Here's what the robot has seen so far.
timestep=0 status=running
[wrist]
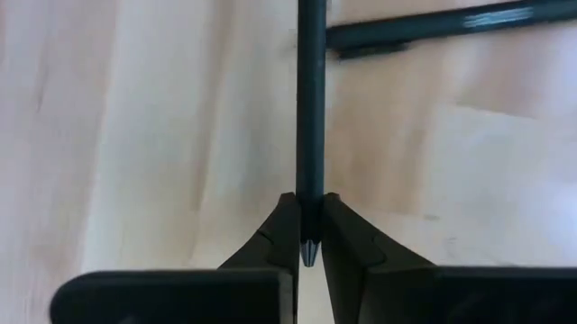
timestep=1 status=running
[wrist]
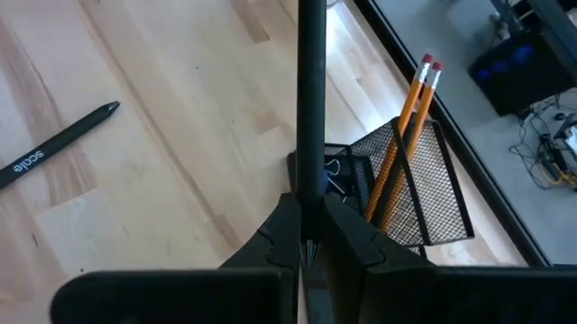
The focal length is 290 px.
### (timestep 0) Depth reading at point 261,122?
12.8 cm.

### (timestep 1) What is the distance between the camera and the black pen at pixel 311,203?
10.7 cm.

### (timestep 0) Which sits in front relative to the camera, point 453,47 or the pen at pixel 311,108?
The pen at pixel 311,108.

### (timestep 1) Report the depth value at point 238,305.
3.7 cm.

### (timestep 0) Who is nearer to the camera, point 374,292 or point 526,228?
Point 374,292.

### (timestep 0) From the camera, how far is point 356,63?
12.7 cm.

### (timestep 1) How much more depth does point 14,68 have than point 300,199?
11.1 cm.

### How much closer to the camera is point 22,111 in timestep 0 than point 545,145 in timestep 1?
222.5 cm.

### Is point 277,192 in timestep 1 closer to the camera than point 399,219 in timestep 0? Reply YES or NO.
NO.

